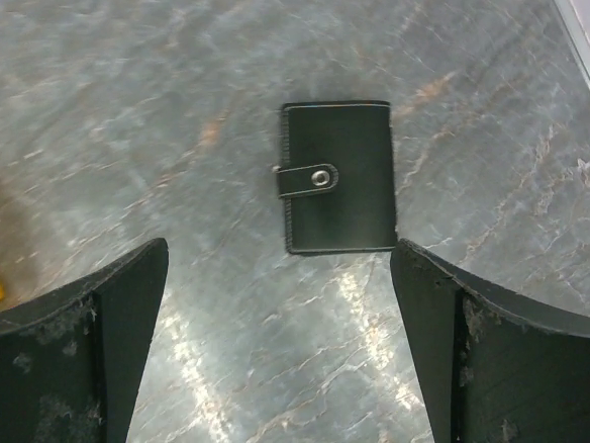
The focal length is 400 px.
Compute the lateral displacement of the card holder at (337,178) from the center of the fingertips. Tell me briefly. Probably 40 mm right.
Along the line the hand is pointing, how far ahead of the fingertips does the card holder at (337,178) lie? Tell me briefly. Approx. 98 mm.
